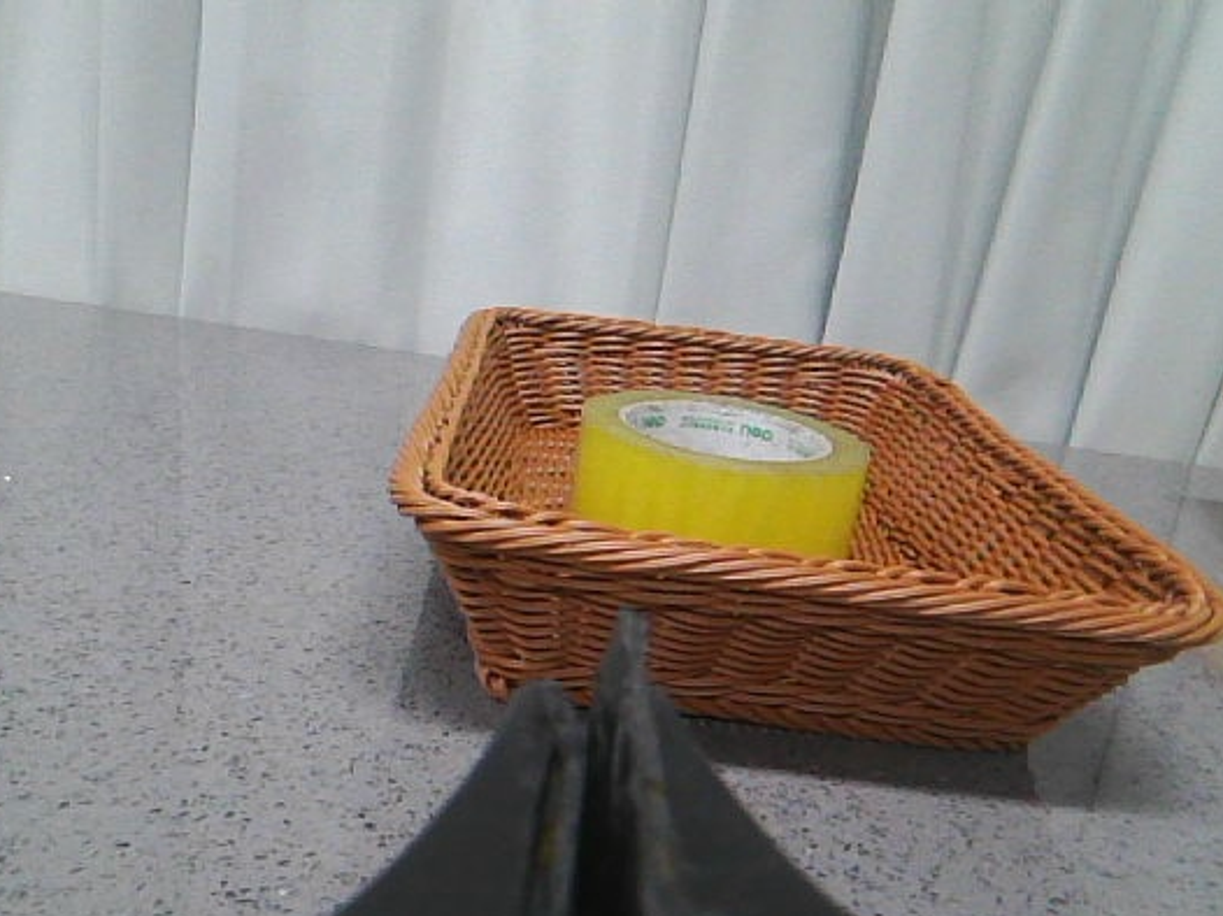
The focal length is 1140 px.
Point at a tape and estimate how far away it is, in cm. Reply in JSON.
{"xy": [726, 470], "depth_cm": 38.5}
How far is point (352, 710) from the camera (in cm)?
32.6
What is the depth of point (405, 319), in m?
0.780
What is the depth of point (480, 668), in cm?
34.4
